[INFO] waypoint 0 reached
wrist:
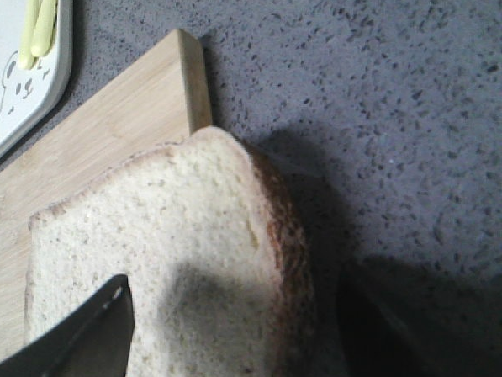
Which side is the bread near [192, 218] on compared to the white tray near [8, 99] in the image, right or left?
right

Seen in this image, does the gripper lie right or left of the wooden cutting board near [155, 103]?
right

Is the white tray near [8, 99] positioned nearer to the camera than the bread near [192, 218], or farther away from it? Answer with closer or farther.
farther

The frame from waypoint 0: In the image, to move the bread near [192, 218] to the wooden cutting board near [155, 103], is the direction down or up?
up

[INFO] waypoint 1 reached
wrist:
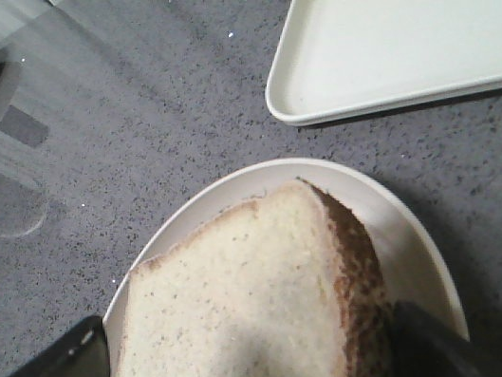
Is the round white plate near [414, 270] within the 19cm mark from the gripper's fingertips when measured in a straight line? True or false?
true

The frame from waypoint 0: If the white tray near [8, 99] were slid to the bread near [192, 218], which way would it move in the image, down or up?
down

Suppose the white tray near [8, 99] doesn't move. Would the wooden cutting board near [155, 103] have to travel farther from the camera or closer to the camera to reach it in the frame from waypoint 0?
farther

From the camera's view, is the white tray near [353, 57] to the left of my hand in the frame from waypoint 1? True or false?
false

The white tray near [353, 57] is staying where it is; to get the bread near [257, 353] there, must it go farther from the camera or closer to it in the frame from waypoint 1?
farther

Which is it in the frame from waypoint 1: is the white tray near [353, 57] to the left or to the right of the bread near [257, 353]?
right

